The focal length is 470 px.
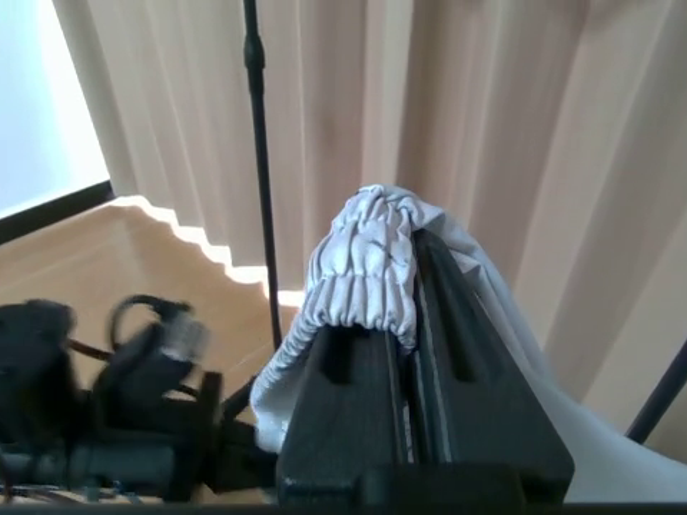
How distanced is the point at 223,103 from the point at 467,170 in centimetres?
57.1

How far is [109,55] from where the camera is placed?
3.839ft

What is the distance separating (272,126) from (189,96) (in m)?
0.22

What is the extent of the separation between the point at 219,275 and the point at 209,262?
0.219 feet

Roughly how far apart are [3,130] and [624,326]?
1.95 m

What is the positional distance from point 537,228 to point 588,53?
10.30 inches

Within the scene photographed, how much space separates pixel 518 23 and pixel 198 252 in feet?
3.93

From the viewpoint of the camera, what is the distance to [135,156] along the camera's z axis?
139.3cm

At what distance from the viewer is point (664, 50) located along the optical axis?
0.52 meters

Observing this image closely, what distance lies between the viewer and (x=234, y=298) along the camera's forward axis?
139.5cm

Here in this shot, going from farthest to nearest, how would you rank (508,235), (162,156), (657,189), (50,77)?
(50,77) → (162,156) → (508,235) → (657,189)

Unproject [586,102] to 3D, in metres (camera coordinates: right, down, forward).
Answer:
(0.309, -0.197, 0.577)

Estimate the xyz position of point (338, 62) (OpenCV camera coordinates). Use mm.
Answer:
(-7, -333, 792)

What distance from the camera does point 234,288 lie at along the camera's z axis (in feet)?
4.68

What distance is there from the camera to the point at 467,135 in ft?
2.39

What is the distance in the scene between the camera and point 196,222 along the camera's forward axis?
1414mm

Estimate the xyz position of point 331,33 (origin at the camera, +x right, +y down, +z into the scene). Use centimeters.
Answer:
(-1.9, -37.1, 77.1)

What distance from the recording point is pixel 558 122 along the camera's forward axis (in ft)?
1.97

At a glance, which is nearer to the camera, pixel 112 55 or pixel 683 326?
pixel 683 326

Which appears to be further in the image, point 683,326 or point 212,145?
point 212,145

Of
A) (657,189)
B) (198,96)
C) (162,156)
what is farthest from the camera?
(162,156)

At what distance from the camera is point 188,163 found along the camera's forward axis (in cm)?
126.9

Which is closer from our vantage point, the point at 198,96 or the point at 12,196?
the point at 198,96
